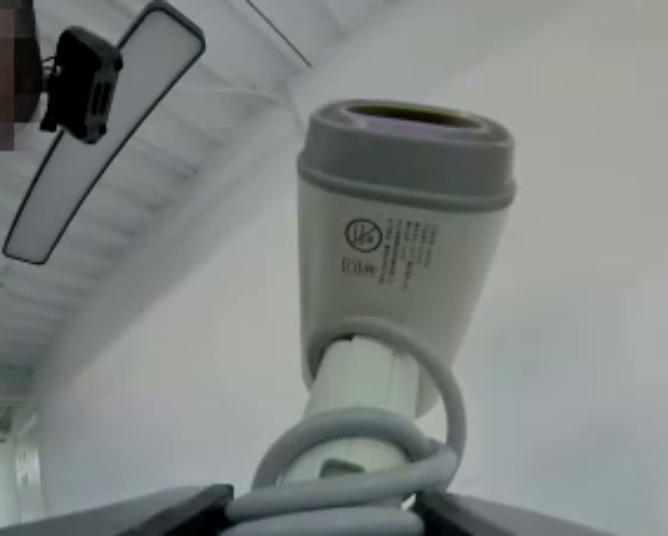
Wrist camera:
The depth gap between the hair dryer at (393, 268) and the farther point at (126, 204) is 1.58 metres.
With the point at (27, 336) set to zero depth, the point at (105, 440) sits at -0.70 metres.
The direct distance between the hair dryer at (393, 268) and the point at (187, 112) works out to 1.60 metres.
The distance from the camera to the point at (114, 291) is 1.88 metres.
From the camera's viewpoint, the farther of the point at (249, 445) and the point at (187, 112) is the point at (187, 112).
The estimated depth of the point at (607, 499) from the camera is 0.50 metres.
